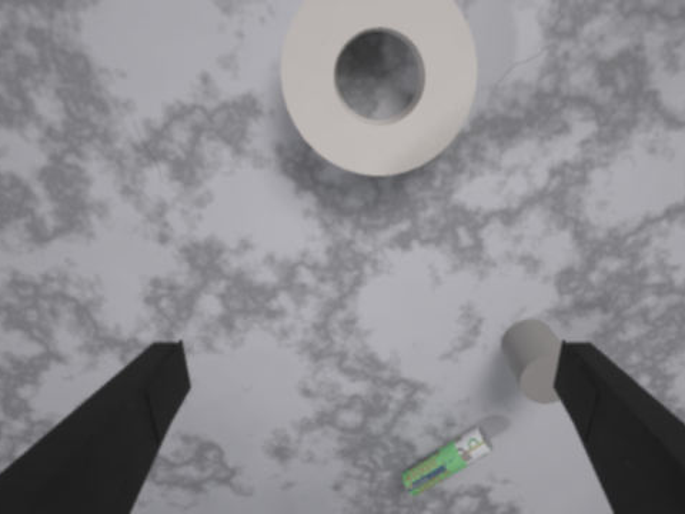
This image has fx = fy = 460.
distance camera to the spot at (x=388, y=276) ... 21 cm
3D distance between the spot at (x=388, y=276) and the battery seen at (x=447, y=460) ... 11 cm
nearer to lens (the cap seen at (x=533, y=359) / the battery seen at (x=447, y=460)) ... the cap
camera range to the spot at (x=210, y=510) ... 27 cm
the spot at (x=644, y=333) or the spot at (x=664, y=162) nearer camera ... the spot at (x=664, y=162)
the spot at (x=621, y=126) depth ... 18 cm
the spot at (x=484, y=471) depth value ... 25 cm
